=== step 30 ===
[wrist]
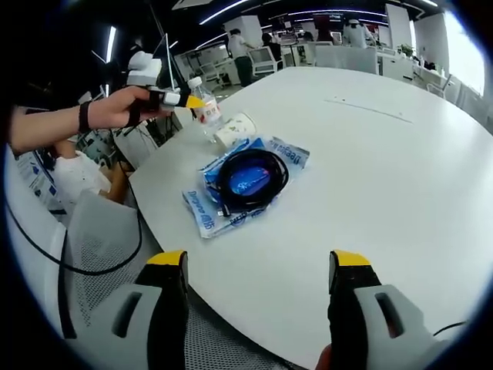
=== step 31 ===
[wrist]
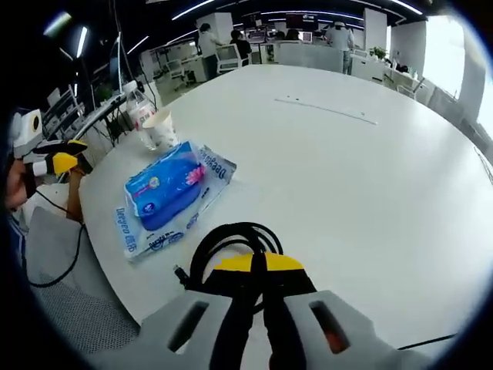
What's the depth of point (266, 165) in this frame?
25.7 centimeters.
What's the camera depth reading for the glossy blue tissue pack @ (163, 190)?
21.8 centimeters.
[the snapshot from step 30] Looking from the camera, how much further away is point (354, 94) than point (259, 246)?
23.2 centimeters.
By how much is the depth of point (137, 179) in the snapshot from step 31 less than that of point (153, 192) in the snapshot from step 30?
14.2 centimeters.
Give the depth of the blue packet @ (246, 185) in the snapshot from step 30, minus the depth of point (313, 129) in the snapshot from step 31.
-5.2 centimeters.
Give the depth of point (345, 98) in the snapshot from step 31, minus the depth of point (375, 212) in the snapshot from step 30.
24.7 centimeters.
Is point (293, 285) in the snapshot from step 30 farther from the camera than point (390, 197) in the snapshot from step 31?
No.
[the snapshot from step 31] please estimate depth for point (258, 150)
28.5 centimeters.
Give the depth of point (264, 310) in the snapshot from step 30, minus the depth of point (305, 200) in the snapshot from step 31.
-6.6 centimeters.
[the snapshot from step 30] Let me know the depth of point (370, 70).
67.4 centimeters.
